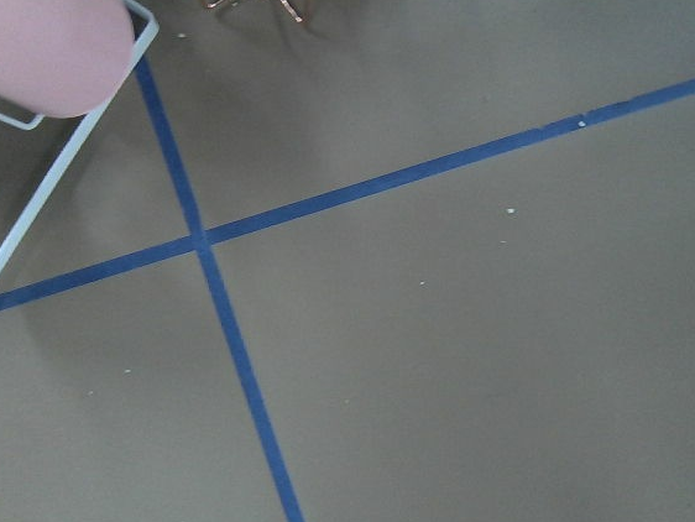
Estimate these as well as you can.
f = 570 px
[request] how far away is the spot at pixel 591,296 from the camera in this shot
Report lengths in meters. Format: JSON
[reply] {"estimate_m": 0.389}
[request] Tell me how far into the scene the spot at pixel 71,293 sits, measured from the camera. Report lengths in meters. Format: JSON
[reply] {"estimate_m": 0.356}
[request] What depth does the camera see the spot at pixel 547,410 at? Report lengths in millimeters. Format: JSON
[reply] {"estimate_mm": 384}
